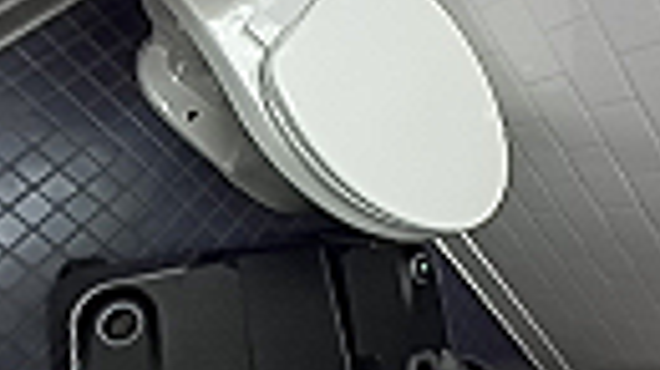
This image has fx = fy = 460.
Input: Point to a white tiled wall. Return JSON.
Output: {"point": [647, 134]}
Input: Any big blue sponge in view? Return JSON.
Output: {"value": false}
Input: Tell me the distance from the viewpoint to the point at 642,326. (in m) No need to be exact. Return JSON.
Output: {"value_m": 1.05}
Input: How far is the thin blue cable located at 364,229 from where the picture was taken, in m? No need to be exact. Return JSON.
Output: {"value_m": null}
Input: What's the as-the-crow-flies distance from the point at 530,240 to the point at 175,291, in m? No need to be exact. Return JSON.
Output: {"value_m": 0.83}
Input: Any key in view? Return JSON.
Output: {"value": false}
